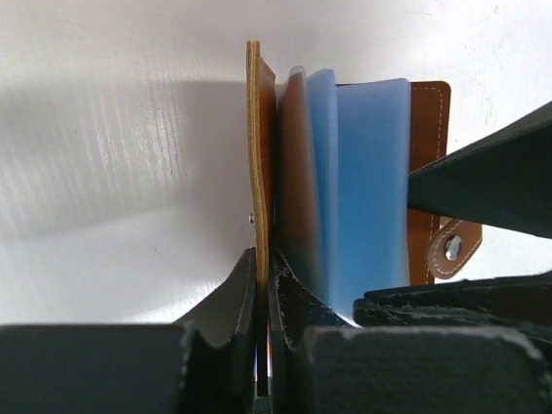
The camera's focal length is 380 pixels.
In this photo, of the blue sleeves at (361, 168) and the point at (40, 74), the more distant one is the point at (40, 74).
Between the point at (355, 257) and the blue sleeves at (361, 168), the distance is 2.9cm.
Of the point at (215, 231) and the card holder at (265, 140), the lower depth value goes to the card holder at (265, 140).
